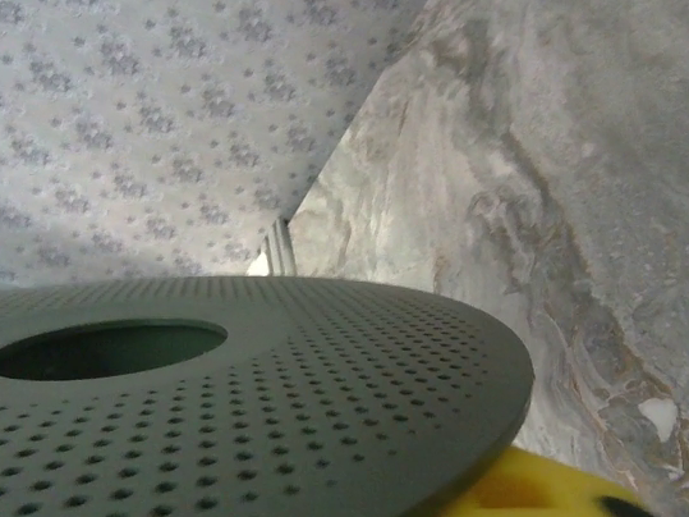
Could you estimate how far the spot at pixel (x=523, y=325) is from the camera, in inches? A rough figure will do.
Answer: 14 in
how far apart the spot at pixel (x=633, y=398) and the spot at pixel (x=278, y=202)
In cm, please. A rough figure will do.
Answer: 63 cm
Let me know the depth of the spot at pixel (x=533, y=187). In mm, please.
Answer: 374 mm
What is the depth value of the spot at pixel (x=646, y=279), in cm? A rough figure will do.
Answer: 28 cm
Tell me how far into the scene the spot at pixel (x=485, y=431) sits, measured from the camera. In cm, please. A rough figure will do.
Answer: 7 cm
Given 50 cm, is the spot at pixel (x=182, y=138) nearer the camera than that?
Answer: no
